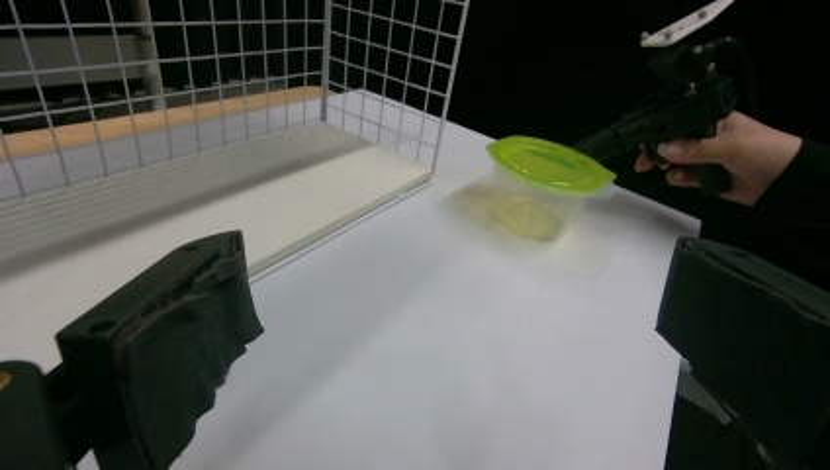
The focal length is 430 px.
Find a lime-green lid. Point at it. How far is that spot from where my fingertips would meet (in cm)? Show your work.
Where the fingertips would meet: at (451, 263), depth ≈ 11.4 cm
Lime-green lid: at (560, 171), depth ≈ 37.1 cm
Forward = object depth - fingertip depth = 37.1 - 11.4 = 25.7 cm
Right of the fingertips ≈ 11.8 cm
Down from the fingertips ≈ -6.4 cm
Distance = √(forward² + right² + down²) = √(25.7² + 11.8² + (-6.4)²) = 29.0 cm
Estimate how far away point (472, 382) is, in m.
0.241
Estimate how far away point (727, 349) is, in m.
0.073
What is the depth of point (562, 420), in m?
0.231
